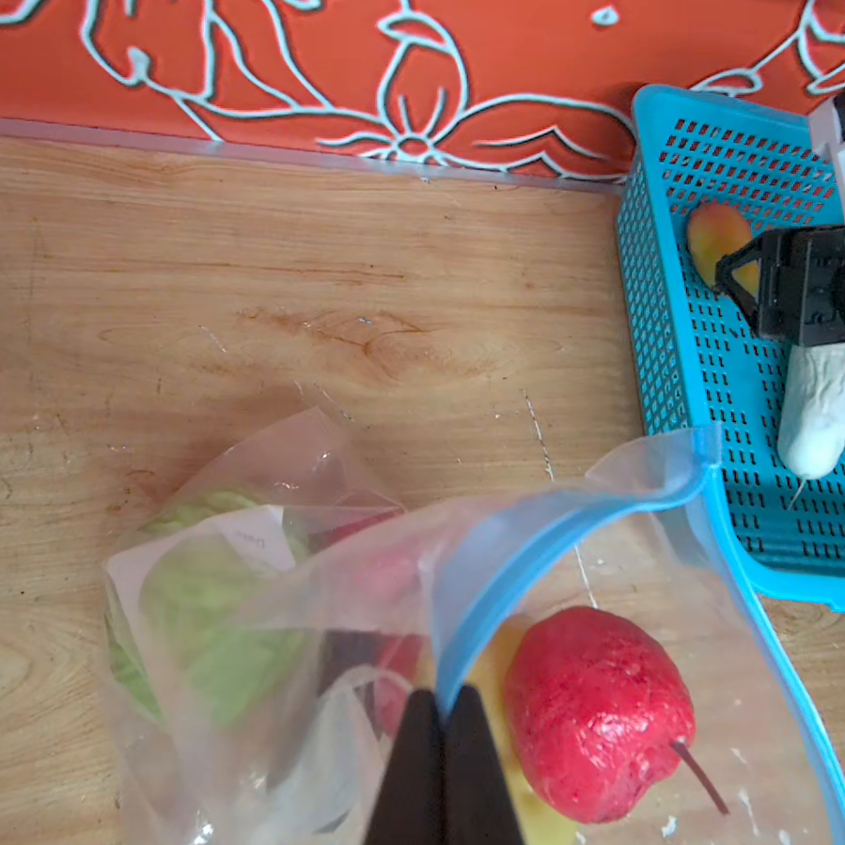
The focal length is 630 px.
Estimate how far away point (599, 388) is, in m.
0.477
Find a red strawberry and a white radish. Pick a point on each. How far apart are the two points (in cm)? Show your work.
Red strawberry: at (595, 716), depth ~ 18.8 cm
White radish: at (814, 413), depth ~ 45.5 cm
Difference across the image ~ 23.3 cm
Depth difference = 45.5 - 18.8 = 26.7 cm
Distance = sqrt(difference across the image**2 + depth difference**2) = sqrt(23.3**2 + 26.7**2) = 35.4 cm
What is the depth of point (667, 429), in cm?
42.7
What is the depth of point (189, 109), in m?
0.489
